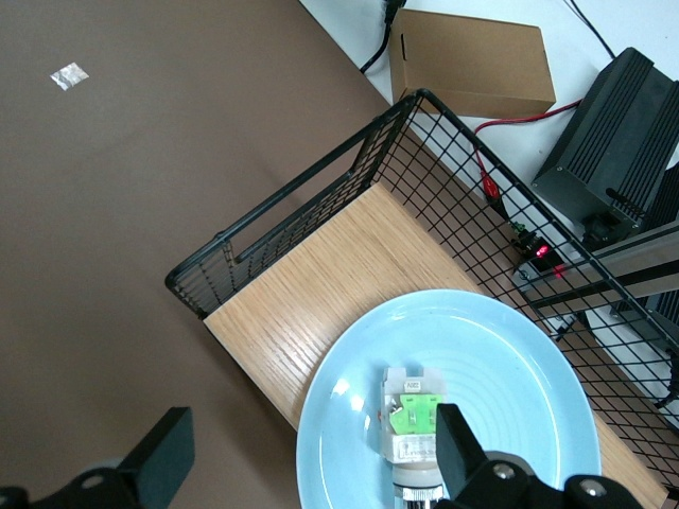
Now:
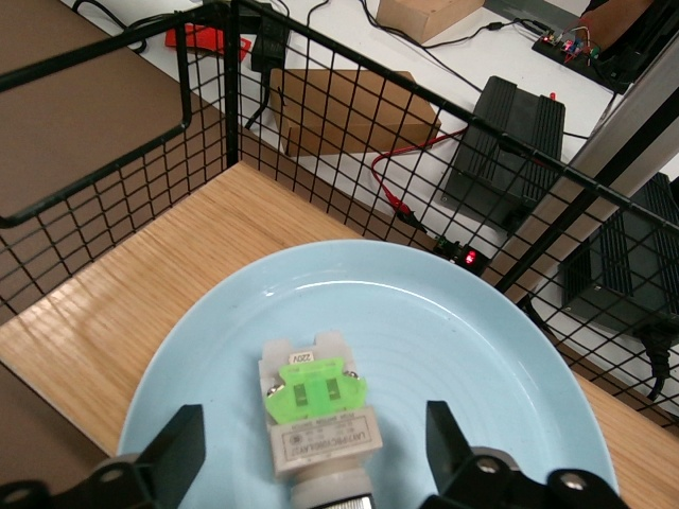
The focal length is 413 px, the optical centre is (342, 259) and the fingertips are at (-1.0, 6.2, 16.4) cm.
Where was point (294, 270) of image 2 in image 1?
[412, 305]
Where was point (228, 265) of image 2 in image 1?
[362, 285]
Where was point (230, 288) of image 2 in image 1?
[368, 318]
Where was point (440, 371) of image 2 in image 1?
[500, 398]
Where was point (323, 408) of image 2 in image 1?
[424, 428]
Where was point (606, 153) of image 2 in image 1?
out of view
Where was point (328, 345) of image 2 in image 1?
[431, 377]
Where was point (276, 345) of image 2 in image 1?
[397, 371]
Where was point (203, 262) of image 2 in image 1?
[344, 279]
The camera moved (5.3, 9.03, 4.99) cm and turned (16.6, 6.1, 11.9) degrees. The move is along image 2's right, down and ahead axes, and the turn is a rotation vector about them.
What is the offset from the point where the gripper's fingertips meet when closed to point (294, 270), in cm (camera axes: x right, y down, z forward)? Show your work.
In image 1: (412, 305)
Lens distortion: small
Without the rotation = (412, 305) rotated by (-16.6, -6.1, -11.9) degrees = (392, 419)
Disparity in y = 419 - 270 = 149 px
Pixels from centre = 419 - 259 = 160 px
Depth = (focal length · move down - pixels from centre · move ahead) / disparity = (413 · 9.03 - 160 · 4.99) / 149 = (3729.39 - 798.4) / 149 = 2930.99 / 149 = 19.7 cm
Right of the camera = (x - centre x) · depth / focal length = (294 - 342) · 19.7 / 413 = -2.3 cm
Down from the camera = (y - centre y) · depth / focal length = (270 - 259) · 19.7 / 413 = 0.5 cm
Offset = (right, down, depth) - fingertips = (-2.3, 0.5, 19.7) - (-1.0, 6.2, 16.4) = (-1.3, -5.7, 3.3) cm
Would the fingertips close on that exact spot? no
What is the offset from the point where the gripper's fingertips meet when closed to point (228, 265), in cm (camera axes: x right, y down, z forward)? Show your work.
In image 1: (362, 285)
Lens distortion: small
Without the rotation = (362, 285) rotated by (-16.6, -6.1, -11.9) degrees = (336, 410)
Disparity in y = 410 - 265 = 145 px
Pixels from centre = 410 - 259 = 151 px
Depth = (focal length · move down - pixels from centre · move ahead) / disparity = (413 · 9.03 - 151 · 4.99) / 145 = (3729.39 - 753.49) / 145 = 2975.9 / 145 = 20.5 cm
Right of the camera = (x - centre x) · depth / focal length = (228 - 342) · 20.5 / 413 = -5.7 cm
Down from the camera = (y - centre y) · depth / focal length = (265 - 259) · 20.5 / 413 = 0.3 cm
Offset = (right, down, depth) - fingertips = (-5.7, 0.3, 20.5) - (-1.0, 6.2, 16.4) = (-4.7, -5.9, 4.1) cm
Would the fingertips close on that exact spot? no
